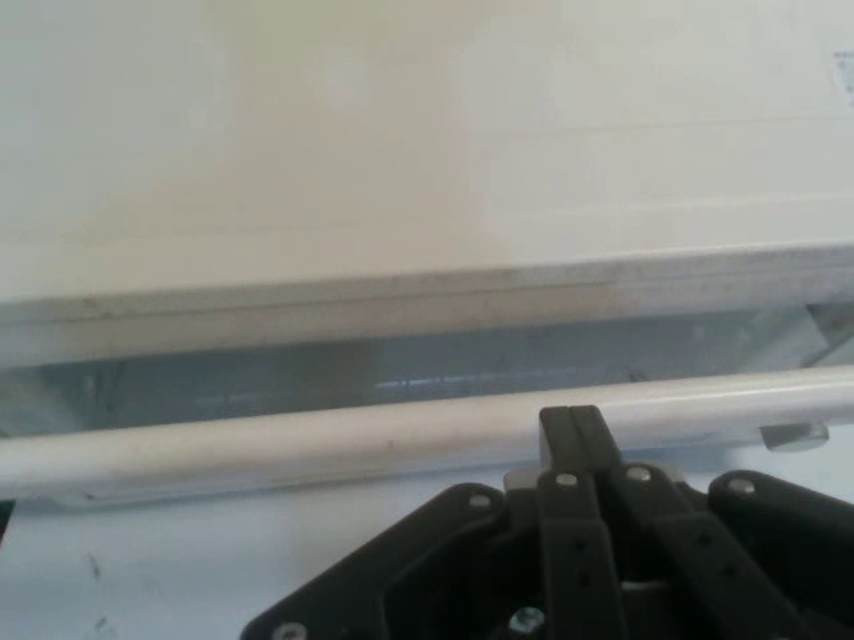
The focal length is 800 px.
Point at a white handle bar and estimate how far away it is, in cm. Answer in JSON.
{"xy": [268, 447], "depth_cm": 25.4}
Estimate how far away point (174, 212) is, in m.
0.273
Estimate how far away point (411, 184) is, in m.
0.283
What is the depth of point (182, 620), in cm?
49.5
